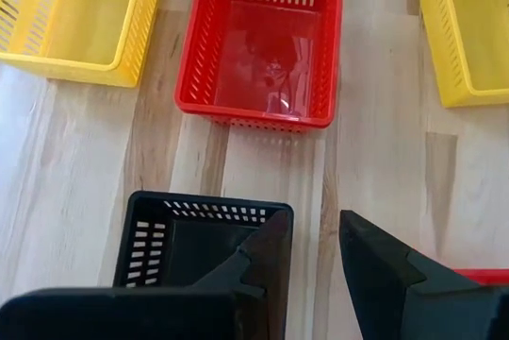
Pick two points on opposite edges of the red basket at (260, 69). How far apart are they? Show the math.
Real size: about 11.5 cm
Opposite edges: (182, 57), (337, 67)
Size in pixels = sqrt((337 - 182)^2 + (67 - 57)^2) = 155 px
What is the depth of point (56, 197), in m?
0.258
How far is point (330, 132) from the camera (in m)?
0.287
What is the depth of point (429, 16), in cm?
30.5
